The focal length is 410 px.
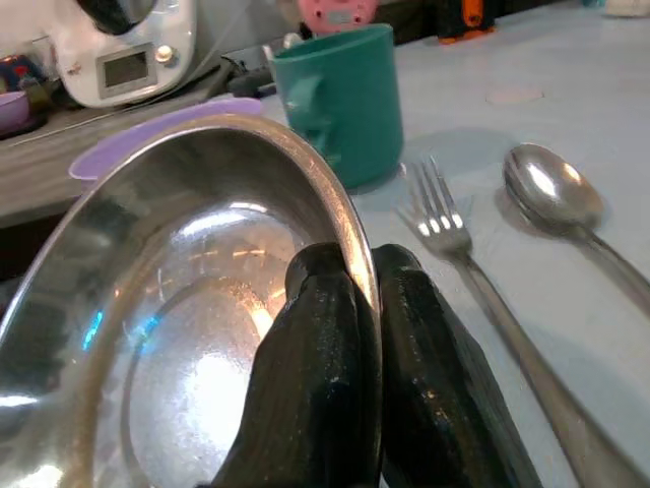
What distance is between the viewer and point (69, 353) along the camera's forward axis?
16.6cm

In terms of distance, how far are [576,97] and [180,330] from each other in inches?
13.64

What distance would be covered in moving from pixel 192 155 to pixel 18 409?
113 millimetres

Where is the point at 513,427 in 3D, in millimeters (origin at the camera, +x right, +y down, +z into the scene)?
(27, 27, 59)

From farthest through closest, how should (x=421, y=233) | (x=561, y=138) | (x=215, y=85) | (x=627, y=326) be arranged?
(x=215, y=85) > (x=561, y=138) > (x=421, y=233) > (x=627, y=326)

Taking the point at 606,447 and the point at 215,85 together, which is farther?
the point at 215,85

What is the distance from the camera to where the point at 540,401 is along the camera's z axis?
13.3 cm

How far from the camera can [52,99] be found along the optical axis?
0.939 m

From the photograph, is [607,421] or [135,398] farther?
[135,398]

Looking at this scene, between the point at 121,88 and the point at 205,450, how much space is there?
790mm

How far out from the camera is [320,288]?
2.83 inches

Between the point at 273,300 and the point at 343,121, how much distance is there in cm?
14.1

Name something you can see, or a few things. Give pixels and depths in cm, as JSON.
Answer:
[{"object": "spoon", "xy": [555, 194], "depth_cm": 19.6}, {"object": "fork", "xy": [447, 218], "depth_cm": 21.7}, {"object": "plate", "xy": [173, 314], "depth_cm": 16.1}]

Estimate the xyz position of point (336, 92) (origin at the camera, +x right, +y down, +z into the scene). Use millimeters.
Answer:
(6, -83, 231)

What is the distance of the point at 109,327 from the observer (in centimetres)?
17.1

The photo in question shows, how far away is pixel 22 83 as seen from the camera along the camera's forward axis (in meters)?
0.937

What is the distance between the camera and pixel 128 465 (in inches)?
5.56

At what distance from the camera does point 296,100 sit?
22.7 centimetres
